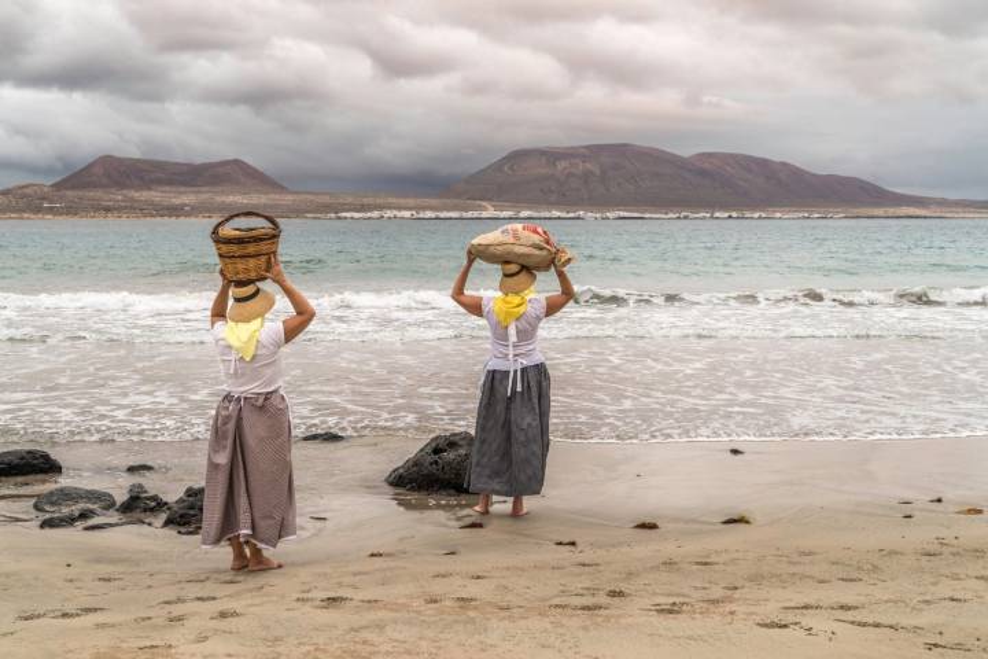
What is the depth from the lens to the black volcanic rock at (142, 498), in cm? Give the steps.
Opposite edges: (118, 504), (168, 504)
Physical size across the view ≈ 35.1 cm
Size in pixels = 168 − 118 = 50 px
Focal length ≈ 860 px
Distance = focal length × physical size / size in pixels = 860 × 35.1 / 50 = 603.7 cm
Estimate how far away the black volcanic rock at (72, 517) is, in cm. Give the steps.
Opposite edges: (38, 526), (98, 512)
Physical size across the view ≈ 40.5 cm
Size in pixels = √((98 − 38)² + (526 − 512)²) = 62 px
Distance = focal length × physical size / size in pixels = 860 × 40.5 / 62 = 561.8 cm
